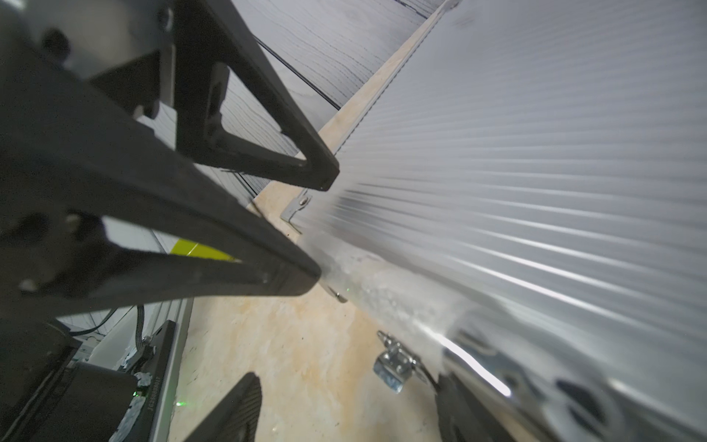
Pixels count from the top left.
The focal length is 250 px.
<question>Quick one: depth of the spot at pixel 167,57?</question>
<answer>3.6 in</answer>
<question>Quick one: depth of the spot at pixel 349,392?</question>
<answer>5.1 in</answer>
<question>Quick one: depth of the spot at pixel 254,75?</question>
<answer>3.8 in</answer>
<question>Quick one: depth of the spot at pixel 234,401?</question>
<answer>3.0 in</answer>
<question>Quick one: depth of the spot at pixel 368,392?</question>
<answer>4.8 in</answer>
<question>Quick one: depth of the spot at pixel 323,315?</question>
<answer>6.7 in</answer>
